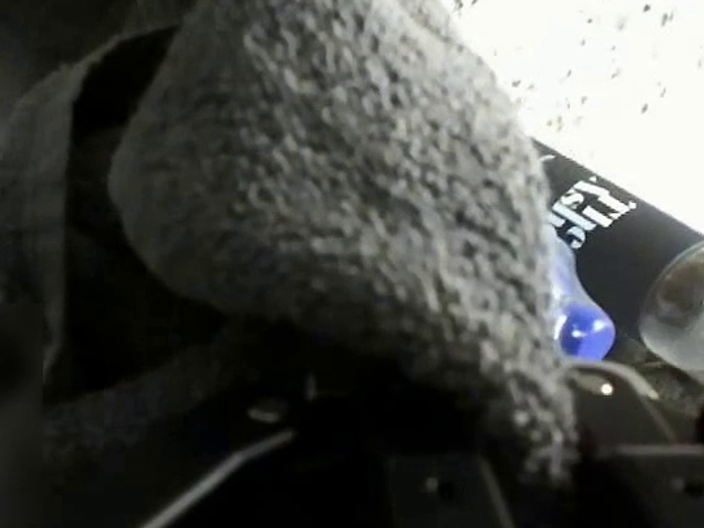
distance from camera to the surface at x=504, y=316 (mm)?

119 millimetres

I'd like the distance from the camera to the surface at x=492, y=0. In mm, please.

588 millimetres

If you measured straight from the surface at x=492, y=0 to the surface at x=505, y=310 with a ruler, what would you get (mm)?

501 millimetres

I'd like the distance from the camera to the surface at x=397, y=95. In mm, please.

123 millimetres

